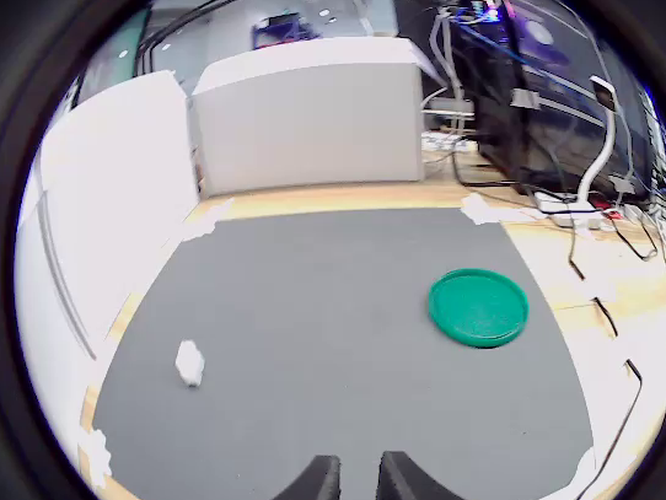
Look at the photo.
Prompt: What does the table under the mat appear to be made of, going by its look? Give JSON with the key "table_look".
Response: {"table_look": "light wood"}

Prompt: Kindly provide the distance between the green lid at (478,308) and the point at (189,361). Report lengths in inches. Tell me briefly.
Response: It comes to 8.7 inches.

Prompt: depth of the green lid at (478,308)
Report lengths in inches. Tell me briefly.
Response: Around 9.8 inches.

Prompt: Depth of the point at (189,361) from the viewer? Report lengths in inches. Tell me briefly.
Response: Maybe 8.3 inches.

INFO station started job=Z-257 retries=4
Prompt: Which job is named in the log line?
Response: The job is Z-257.

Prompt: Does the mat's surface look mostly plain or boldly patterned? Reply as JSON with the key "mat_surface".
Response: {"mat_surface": "mostly plain"}

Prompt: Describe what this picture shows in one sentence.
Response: A gripper's dark fingertips point over a grey mat holding a round green lid or dish and a small white object, with white panels and cables around the work area.

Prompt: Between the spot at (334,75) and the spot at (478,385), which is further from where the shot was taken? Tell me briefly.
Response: That's the spot at (334,75).

